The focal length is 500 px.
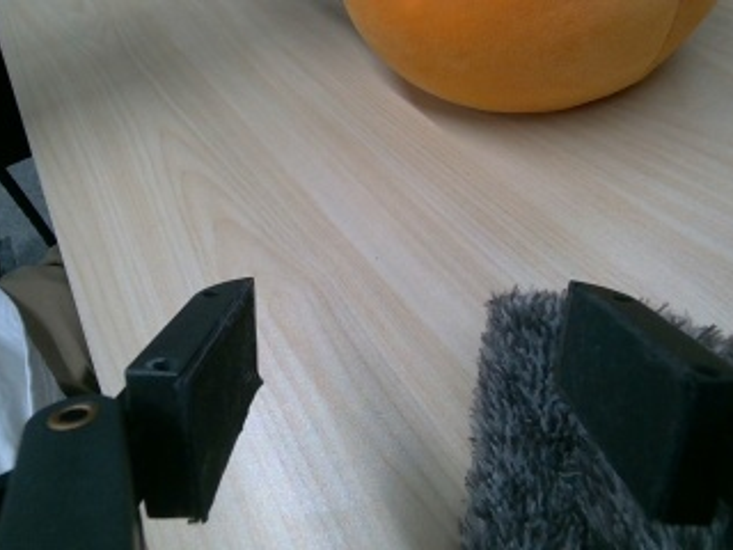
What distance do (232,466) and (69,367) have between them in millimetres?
226

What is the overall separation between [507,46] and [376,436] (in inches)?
5.00

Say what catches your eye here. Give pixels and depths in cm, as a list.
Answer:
- grey fuzzy cloth (582, 457): 11.1 cm

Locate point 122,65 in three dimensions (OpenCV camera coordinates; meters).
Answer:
(-0.154, -0.132, 0.310)

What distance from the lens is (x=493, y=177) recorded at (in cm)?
18.6

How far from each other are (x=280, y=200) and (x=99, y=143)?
131 millimetres

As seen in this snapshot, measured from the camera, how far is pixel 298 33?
0.277 metres

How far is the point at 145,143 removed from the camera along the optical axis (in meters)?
0.256

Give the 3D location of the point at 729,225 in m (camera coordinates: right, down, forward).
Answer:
(0.111, -0.015, 0.152)

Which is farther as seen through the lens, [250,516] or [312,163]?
[312,163]

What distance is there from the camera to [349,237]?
0.614 feet

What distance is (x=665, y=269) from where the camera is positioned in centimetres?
15.0

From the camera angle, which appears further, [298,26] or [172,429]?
[298,26]

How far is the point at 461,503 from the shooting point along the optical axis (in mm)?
129

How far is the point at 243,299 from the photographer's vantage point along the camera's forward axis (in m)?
0.091

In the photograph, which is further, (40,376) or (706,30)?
(40,376)

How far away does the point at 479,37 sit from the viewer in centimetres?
15.8

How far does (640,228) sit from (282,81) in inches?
7.18
